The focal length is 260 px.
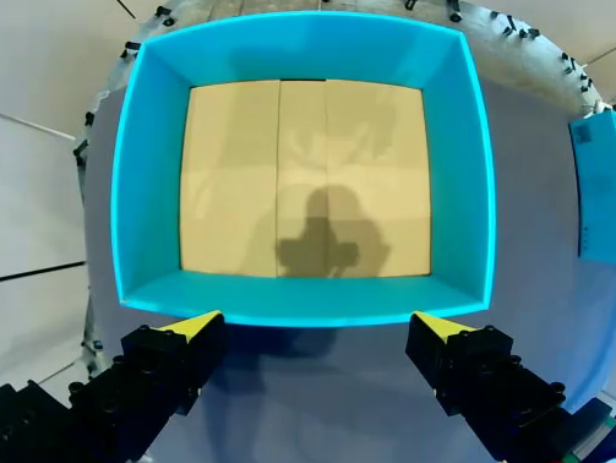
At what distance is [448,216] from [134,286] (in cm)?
37.1

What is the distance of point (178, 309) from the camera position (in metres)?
0.210

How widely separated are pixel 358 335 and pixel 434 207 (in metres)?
0.208

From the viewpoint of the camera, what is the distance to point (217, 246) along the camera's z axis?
1.127 ft

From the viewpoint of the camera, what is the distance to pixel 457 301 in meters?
0.217

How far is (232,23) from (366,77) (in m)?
0.199

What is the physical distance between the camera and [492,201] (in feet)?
0.646

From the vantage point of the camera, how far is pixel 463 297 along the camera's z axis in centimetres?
22.8

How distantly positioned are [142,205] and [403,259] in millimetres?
338

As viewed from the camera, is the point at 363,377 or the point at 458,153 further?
the point at 363,377

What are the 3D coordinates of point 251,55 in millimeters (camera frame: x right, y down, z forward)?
(-74, -220, 267)

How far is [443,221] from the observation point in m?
0.294

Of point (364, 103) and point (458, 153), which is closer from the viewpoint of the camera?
point (458, 153)

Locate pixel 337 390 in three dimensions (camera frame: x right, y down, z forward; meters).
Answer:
(0.044, 0.253, 0.355)

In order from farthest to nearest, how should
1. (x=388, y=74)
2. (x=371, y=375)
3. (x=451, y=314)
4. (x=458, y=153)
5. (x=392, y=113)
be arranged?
(x=371, y=375) → (x=392, y=113) → (x=388, y=74) → (x=458, y=153) → (x=451, y=314)

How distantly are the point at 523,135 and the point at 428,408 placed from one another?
52.7 centimetres

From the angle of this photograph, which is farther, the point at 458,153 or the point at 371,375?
the point at 371,375

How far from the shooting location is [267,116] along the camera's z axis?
1.088 ft

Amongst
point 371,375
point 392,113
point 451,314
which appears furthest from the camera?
point 371,375

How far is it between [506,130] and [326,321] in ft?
1.394

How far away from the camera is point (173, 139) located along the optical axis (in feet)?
1.015

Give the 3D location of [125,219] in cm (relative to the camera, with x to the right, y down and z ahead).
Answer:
(-19.2, -0.9, 22.3)

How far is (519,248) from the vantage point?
0.334 meters
